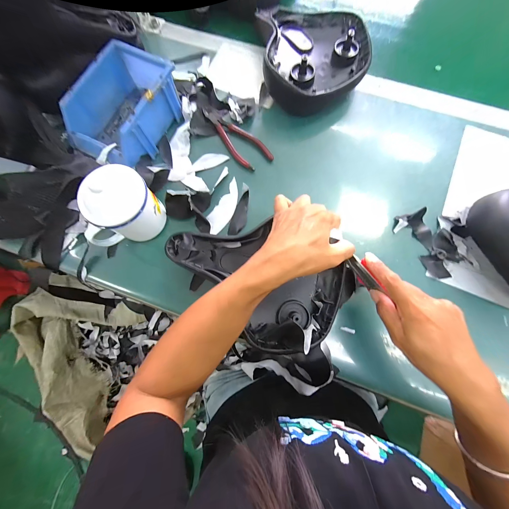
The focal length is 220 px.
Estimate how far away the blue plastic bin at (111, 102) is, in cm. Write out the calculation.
Edge pixels: (157, 56), (88, 155)
True size ≈ 20.0 cm
Size in pixels = √((157 − 88)² + (155 − 56)²) = 121 px
Distance = focal length × true size ÷ size in pixels = 220 × 20.0 ÷ 121 = 36.4 cm
